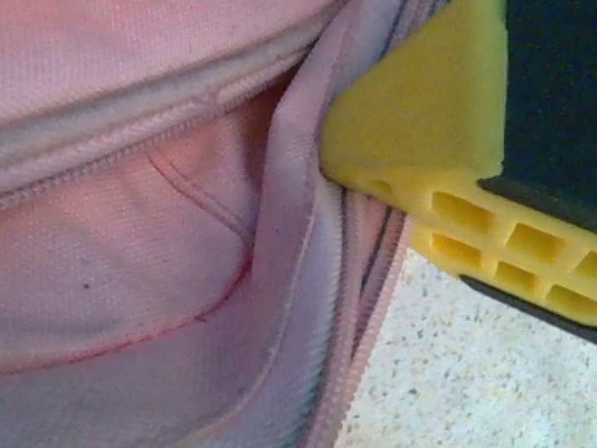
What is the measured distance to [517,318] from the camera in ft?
0.923

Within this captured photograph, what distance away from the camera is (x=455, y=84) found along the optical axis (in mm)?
92

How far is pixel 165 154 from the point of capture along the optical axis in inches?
5.89

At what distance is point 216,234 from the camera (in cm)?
15.0

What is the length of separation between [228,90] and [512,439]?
21.6 centimetres

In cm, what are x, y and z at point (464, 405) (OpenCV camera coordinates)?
(7.2, 7.8, 25.5)

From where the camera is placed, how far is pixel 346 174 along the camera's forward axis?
110 mm

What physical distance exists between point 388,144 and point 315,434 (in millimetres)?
47

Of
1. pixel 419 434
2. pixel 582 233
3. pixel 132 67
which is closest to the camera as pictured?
pixel 582 233

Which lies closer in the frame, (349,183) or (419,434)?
(349,183)

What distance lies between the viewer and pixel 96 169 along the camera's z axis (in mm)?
137

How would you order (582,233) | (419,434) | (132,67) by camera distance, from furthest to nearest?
(419,434)
(132,67)
(582,233)

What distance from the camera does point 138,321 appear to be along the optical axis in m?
0.130

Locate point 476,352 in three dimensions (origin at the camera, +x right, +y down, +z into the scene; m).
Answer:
(0.078, 0.057, 0.262)

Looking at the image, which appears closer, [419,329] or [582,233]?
[582,233]

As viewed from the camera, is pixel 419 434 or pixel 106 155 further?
pixel 419 434

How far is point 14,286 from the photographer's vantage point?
0.123 meters

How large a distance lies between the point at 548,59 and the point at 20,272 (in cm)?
10.6

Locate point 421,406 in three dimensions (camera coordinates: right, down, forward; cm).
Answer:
(4.9, 7.4, 23.9)

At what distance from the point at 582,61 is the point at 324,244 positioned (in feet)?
0.165

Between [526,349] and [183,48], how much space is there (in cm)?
22.0

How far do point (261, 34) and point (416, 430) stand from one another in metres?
0.162

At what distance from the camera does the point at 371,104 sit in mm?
108
